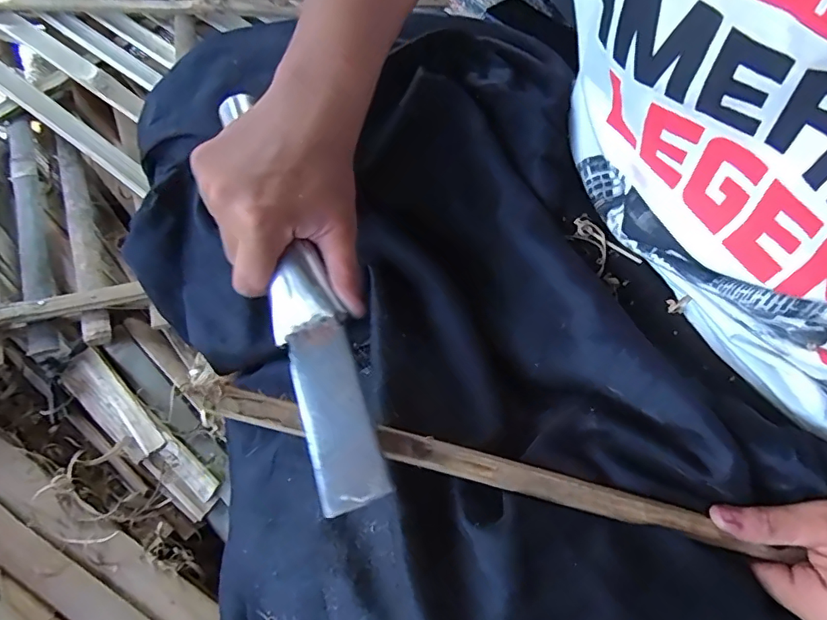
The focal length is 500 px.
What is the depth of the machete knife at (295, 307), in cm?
28.8
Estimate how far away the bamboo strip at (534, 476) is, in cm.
27.0
